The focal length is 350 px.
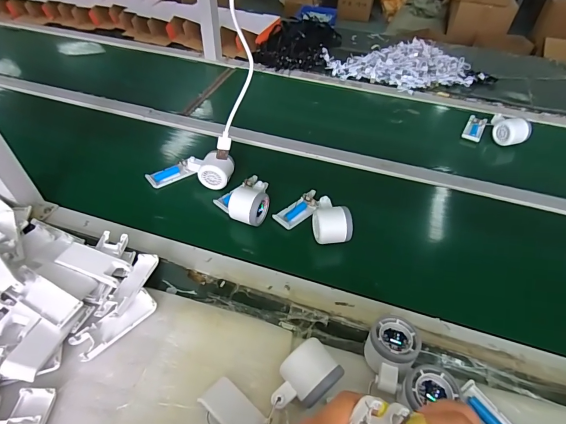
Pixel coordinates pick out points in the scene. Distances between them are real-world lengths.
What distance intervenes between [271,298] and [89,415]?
25.1cm

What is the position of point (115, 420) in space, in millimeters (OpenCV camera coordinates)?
(-185, 229, 381)

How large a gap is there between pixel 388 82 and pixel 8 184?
89.2cm

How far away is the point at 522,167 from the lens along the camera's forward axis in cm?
92.5

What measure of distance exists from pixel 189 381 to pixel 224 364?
0.04 m

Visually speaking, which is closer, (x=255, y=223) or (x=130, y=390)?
(x=130, y=390)

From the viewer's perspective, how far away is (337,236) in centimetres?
54.8

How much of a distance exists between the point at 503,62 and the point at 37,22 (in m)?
1.62

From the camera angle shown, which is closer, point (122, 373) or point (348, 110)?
point (122, 373)

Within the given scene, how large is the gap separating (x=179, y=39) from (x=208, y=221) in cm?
79.7

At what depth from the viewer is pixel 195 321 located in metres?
0.46

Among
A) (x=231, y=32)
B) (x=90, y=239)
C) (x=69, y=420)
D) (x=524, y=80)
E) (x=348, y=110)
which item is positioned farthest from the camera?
(x=231, y=32)

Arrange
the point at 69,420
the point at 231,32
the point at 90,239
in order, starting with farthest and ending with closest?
the point at 231,32 → the point at 90,239 → the point at 69,420

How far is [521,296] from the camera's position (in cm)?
57.6

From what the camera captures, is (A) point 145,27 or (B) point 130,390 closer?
(B) point 130,390

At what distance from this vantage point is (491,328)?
23.61 inches

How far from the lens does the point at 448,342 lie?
1.515 feet

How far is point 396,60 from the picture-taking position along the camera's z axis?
96.7cm

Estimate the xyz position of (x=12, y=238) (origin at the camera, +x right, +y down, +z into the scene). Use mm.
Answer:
(-393, 38, 504)

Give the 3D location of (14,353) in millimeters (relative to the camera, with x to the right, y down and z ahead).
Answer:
(-307, 161, 396)

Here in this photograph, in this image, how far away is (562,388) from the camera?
1.389 feet

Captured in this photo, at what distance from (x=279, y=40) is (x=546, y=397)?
3.510ft

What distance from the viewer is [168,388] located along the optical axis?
0.40 m
